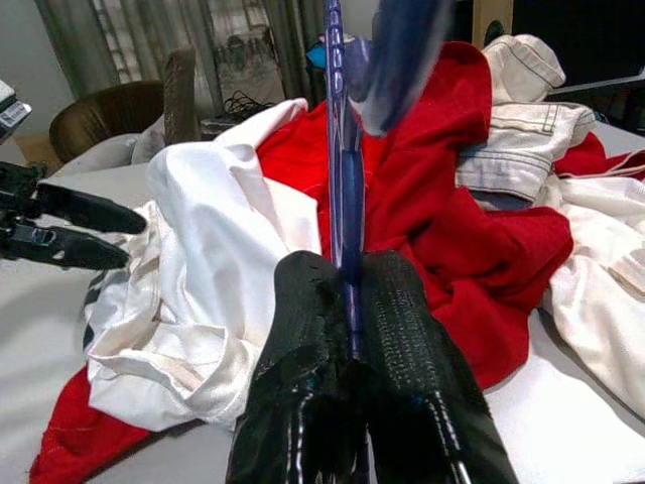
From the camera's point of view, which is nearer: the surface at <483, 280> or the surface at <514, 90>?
the surface at <483, 280>
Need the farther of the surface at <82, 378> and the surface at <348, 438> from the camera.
the surface at <82, 378>
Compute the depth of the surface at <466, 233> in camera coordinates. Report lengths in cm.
28.4 centimeters
